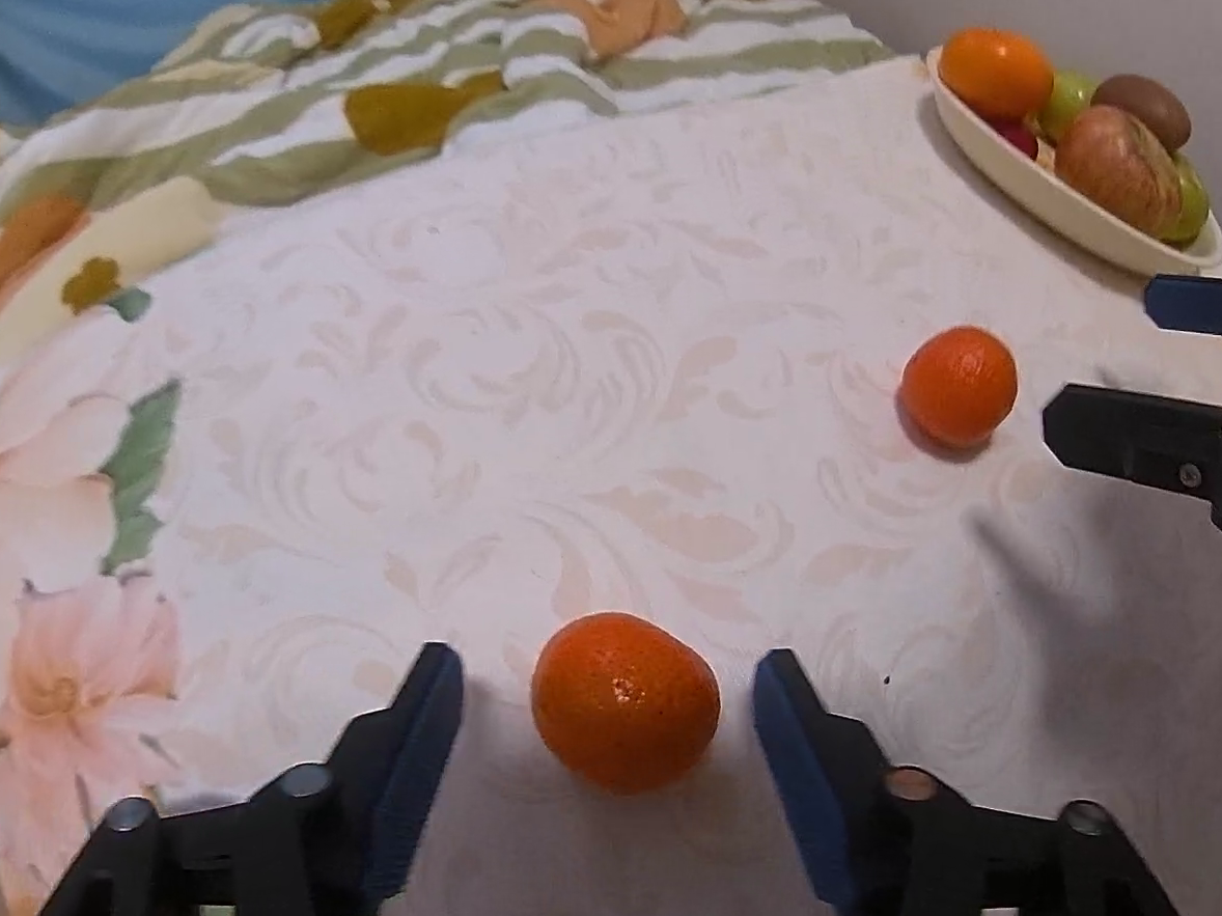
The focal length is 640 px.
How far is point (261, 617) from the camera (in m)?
0.14
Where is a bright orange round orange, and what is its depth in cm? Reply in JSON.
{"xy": [957, 392], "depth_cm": 15.4}
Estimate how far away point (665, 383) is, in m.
0.18
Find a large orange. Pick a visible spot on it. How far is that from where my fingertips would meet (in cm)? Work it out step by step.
Where the fingertips would meet: pixel (610, 662), depth ≈ 13.1 cm
Large orange: pixel (623, 701), depth ≈ 10.9 cm
Forward = object depth − fingertip depth = 10.9 − 13.1 = -2.2 cm
Right of the fingertips ≈ 0.2 cm
Down from the fingertips ≈ 0.1 cm
Straight-line distance = √(forward² + right² + down²) = √((-2.2)² + 0.2² + 0.1²) = 2.2 cm
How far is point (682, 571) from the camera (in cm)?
15.5
